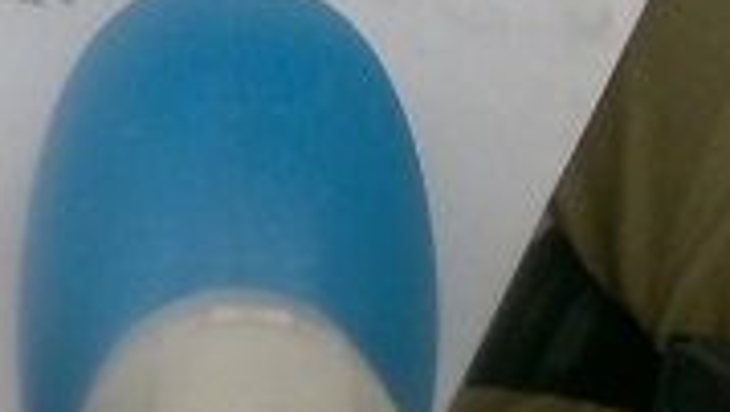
Please report the distance between the lens and the spot at pixel [462, 299]. 11.4 inches.
Compute the depth of the spot at pixel [605, 405] in camera coordinates. 21.3 inches.
From the camera's point of view, is the spot at pixel [230, 136] more than 7.6 inches away? No.
Tell me the distance from the viewpoint to the spot at pixel [79, 6]. 10.0 inches.
From this vantage point, how far off is the spot at pixel [626, 287]? 19.0 inches.
Quick one: depth of the spot at pixel [91, 332]? 3.6 inches.
Find the depth of the spot at pixel [515, 83]. 11.3 inches.
